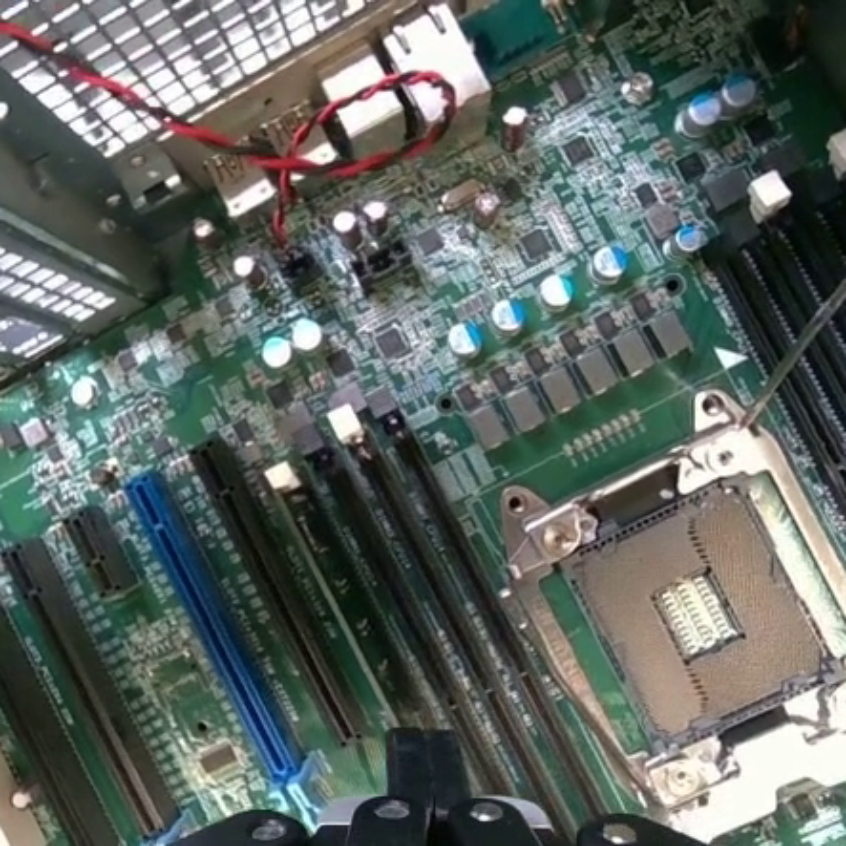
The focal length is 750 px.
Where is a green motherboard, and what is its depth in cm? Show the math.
Position in the image: (169, 419)
Edge pixels: (233, 230), (652, 809)
Apparent size = sqrt((652 - 233)^2 + (809 - 230)^2) = 715 px
Real size ≈ 19.2 cm
Depth = focal length * real size / apparent size = 750 * 19.2 / 715 = 20.1 cm
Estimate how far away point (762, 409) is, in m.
0.195
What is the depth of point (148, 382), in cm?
21.3
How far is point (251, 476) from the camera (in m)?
0.209
